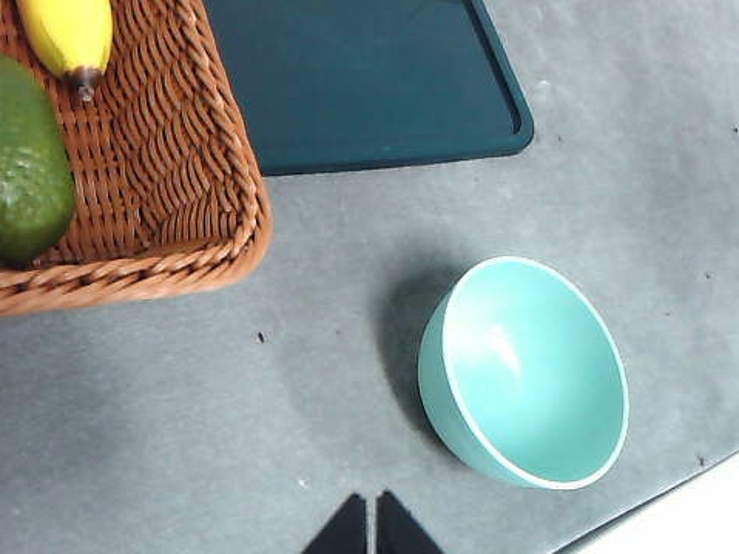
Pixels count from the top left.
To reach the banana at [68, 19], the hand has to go left.
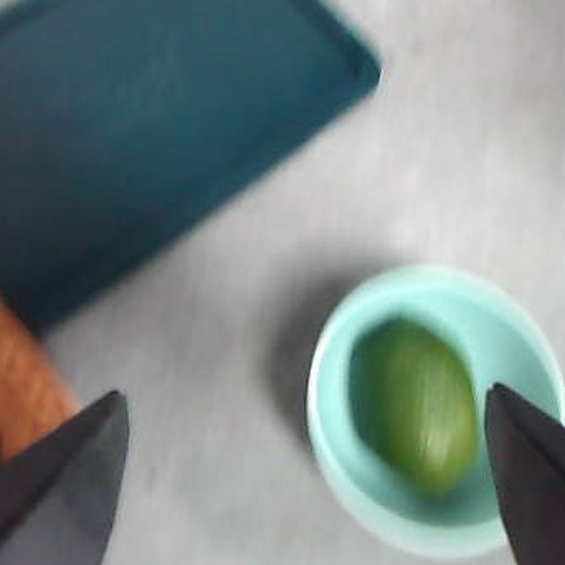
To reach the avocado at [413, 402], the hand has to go right.
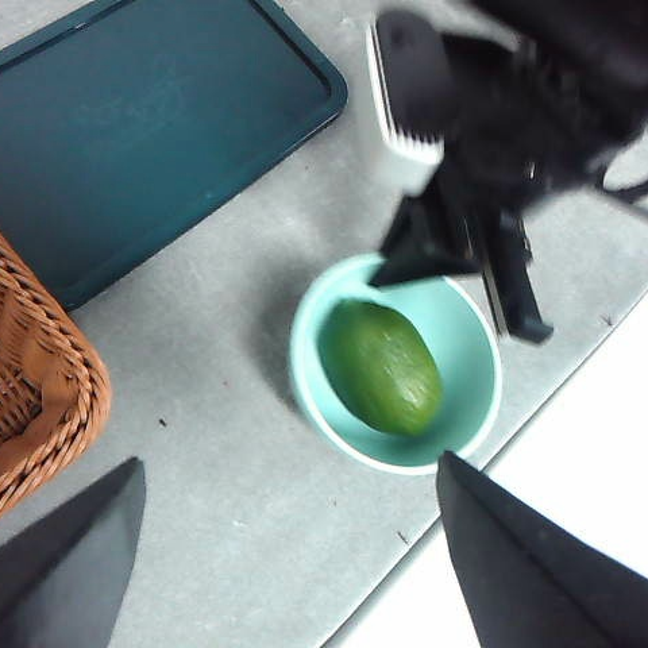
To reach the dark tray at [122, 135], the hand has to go left.
